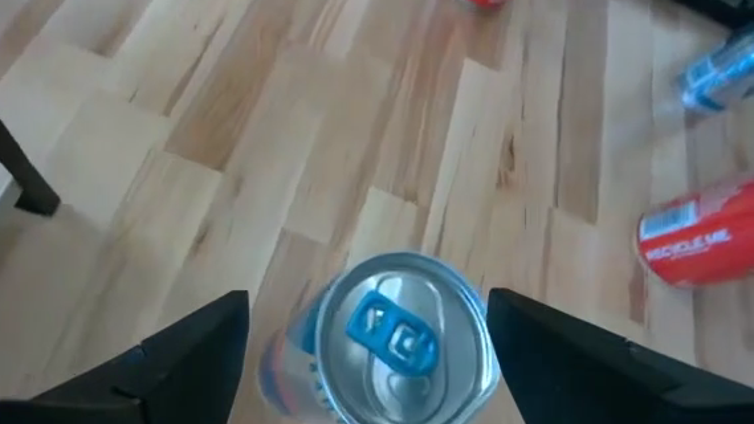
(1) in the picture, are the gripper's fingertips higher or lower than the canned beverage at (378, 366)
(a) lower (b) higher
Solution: b
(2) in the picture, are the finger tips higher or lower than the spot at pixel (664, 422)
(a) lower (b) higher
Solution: b
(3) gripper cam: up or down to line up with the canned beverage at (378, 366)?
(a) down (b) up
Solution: a
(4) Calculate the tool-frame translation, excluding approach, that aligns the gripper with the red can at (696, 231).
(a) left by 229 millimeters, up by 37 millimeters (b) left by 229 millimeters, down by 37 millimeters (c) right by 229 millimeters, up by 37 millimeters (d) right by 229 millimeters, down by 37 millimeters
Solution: d
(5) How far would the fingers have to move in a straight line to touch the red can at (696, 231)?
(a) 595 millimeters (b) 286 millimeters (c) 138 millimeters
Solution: b
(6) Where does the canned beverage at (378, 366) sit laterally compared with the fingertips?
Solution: Right by 2 millimeters.
